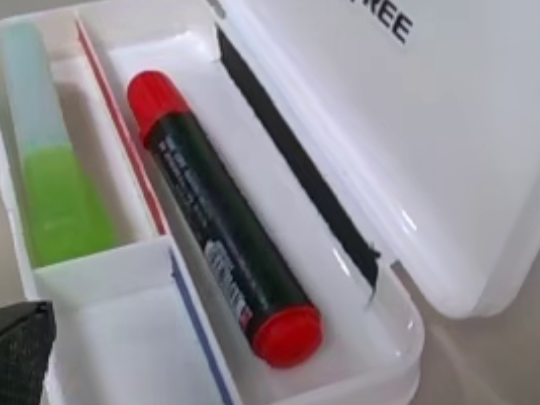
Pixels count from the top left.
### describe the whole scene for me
An open white plastic case with compartments holds a dark marker with red ends and a green, pen-like item with a pale translucent part. The case's lid is open on the right, with part of the printed word "FREE" visible near the top. A dark object, probably part of the gripper, shows at the lower left edge.

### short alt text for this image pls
Open pencil case with pens inside

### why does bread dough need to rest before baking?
Resting gives the yeast time to make gas, so the dough rises and the bread comes out lighter.

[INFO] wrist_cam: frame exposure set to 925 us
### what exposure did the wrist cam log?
925 us

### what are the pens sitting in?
An open white plastic case

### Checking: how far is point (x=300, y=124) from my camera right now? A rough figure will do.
9 inches

